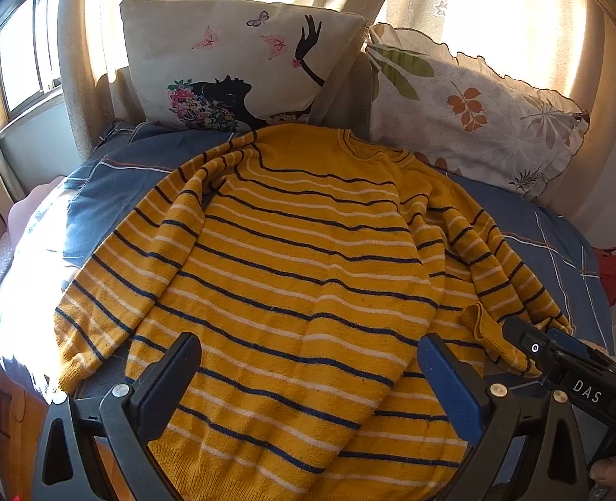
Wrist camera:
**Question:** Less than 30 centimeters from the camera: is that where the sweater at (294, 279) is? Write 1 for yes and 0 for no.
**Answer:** 1

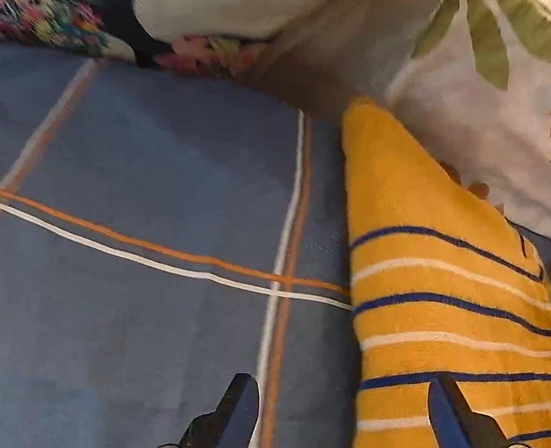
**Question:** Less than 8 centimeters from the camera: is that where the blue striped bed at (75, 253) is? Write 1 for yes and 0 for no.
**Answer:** 0

